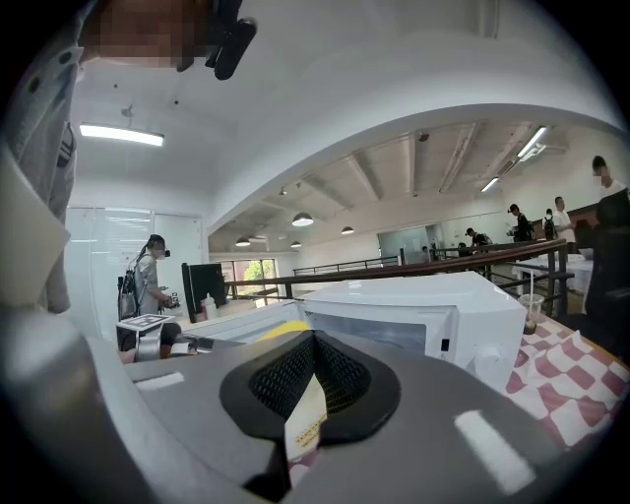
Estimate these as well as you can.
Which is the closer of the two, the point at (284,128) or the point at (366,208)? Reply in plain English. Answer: Going with the point at (284,128).
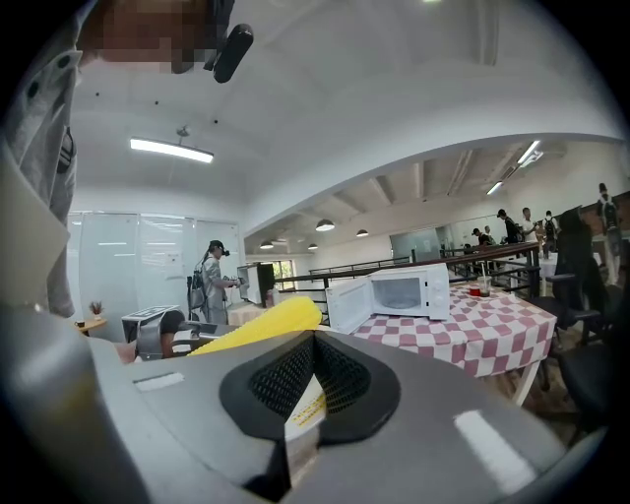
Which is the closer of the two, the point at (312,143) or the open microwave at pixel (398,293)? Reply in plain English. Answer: Going with the open microwave at pixel (398,293).
